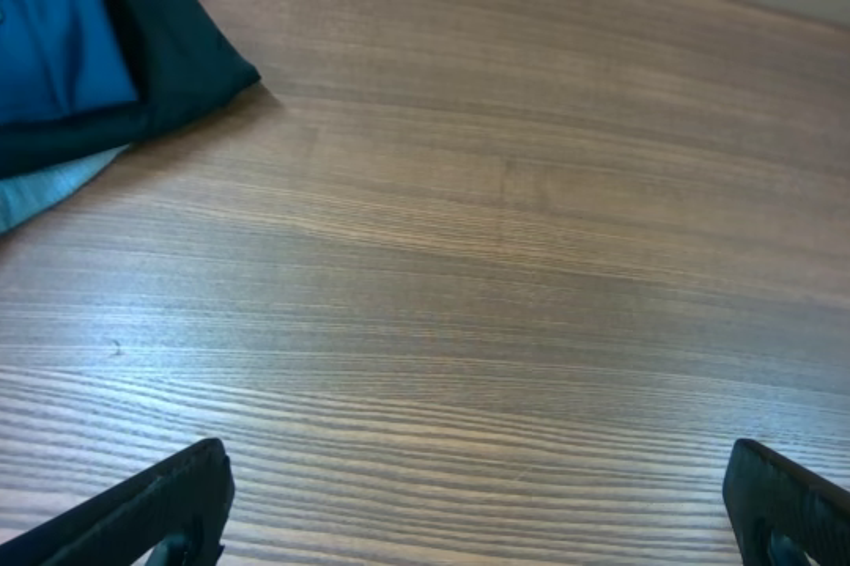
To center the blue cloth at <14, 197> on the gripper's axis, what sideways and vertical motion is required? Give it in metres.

Go 0.319m to the left and 0.026m down.

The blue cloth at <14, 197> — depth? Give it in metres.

Roughly 0.345m.

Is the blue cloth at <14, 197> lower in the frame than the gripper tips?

No.

